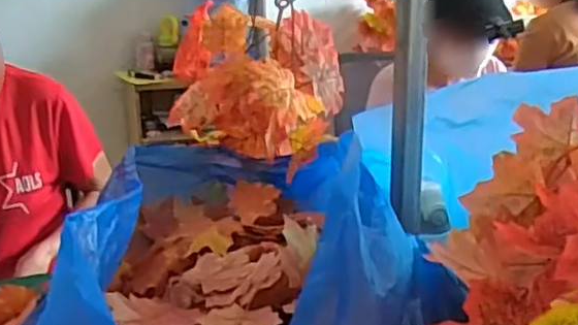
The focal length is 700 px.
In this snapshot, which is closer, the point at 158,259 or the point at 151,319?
the point at 151,319

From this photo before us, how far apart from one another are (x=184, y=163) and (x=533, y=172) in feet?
1.767

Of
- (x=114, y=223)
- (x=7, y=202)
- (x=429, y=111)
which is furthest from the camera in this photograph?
(x=7, y=202)

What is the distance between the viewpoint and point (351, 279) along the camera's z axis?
0.530 meters

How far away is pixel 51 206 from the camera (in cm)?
136.1

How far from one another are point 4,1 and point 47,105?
1.246 meters

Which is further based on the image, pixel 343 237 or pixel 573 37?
pixel 573 37

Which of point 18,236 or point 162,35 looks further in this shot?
point 162,35

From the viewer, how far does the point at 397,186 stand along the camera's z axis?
2.446 feet

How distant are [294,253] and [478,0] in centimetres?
108.7

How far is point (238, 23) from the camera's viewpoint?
975 millimetres

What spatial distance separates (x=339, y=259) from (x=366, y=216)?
97 mm

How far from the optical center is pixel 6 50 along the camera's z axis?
2403 mm

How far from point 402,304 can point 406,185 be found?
21.2cm

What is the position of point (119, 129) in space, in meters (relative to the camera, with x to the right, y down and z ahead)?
(-0.701, -0.136, 2.871)

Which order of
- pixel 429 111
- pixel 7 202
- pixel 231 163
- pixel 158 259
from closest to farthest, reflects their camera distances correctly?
pixel 429 111 < pixel 158 259 < pixel 231 163 < pixel 7 202

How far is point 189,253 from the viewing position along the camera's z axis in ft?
2.760

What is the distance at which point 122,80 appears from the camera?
2.711 metres

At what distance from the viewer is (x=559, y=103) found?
619 millimetres

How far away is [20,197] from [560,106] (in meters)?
1.003

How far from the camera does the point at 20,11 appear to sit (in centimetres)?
240.6

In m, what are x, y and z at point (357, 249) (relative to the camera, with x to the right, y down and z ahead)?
(0.054, 0.068, 0.548)

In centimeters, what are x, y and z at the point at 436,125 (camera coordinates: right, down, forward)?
(15.3, -3.9, 72.5)
